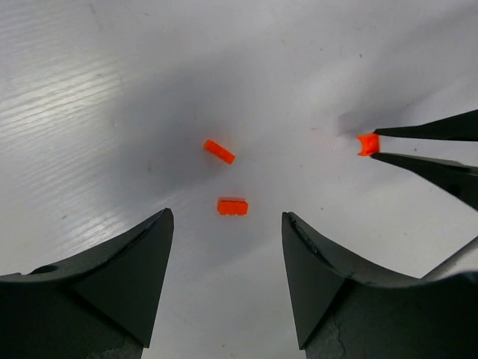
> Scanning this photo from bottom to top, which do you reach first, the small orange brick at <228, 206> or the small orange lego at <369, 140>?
the small orange brick
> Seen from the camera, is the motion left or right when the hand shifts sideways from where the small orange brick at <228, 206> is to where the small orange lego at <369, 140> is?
right
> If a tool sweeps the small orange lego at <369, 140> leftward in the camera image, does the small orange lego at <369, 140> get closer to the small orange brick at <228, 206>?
yes
